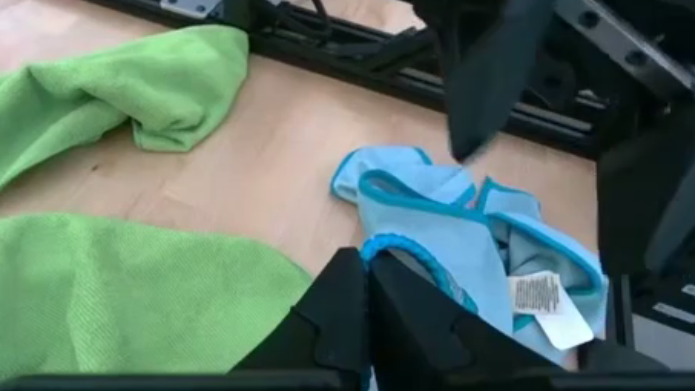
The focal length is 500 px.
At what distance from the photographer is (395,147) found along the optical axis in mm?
418

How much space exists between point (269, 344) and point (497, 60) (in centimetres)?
8.8

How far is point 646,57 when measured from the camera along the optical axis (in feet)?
0.520

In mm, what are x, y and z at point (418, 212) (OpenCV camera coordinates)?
(44, 11, 317)

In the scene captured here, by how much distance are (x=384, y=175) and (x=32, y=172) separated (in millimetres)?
256

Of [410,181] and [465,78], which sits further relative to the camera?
[410,181]

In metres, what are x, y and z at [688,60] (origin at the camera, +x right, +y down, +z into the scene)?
(0.107, -0.043, 0.160)

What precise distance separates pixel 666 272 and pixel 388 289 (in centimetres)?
54.0

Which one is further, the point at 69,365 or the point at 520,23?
the point at 69,365

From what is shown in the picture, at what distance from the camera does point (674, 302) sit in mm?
545

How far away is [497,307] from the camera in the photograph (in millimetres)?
312

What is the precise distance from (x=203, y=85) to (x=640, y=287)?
0.492m

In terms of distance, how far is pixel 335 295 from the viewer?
0.081 m

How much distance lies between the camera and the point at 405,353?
75mm

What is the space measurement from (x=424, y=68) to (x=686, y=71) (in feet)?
1.096

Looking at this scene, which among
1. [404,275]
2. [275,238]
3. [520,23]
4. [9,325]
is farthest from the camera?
[275,238]

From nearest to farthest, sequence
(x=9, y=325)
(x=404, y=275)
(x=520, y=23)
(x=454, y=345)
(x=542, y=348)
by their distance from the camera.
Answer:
(x=454, y=345), (x=404, y=275), (x=520, y=23), (x=9, y=325), (x=542, y=348)

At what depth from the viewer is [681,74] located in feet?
0.523

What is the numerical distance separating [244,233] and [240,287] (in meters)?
0.047

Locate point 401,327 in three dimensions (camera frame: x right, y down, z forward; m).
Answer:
(0.008, 0.020, 0.075)

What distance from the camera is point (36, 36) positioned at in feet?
1.475

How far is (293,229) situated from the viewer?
0.361 metres

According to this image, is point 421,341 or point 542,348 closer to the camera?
point 421,341
